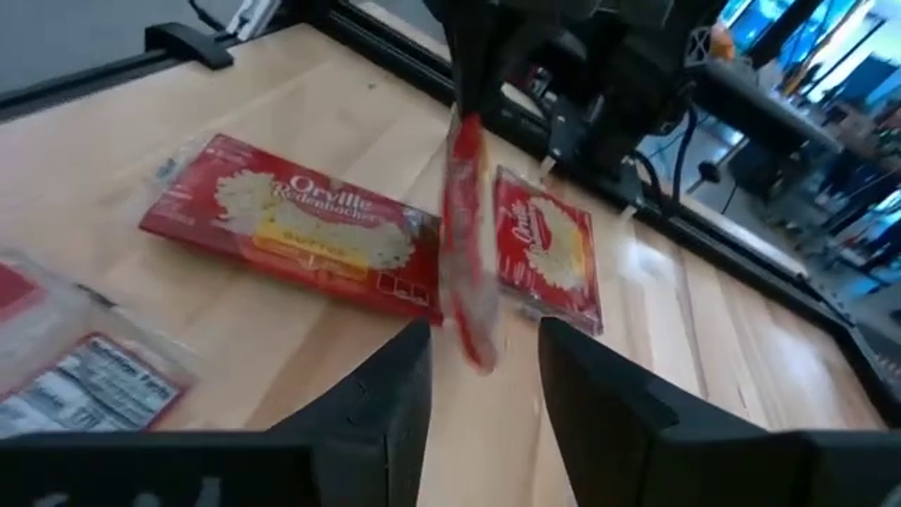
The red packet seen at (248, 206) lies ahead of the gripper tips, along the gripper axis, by 14.8 cm.
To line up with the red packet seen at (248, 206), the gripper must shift left.
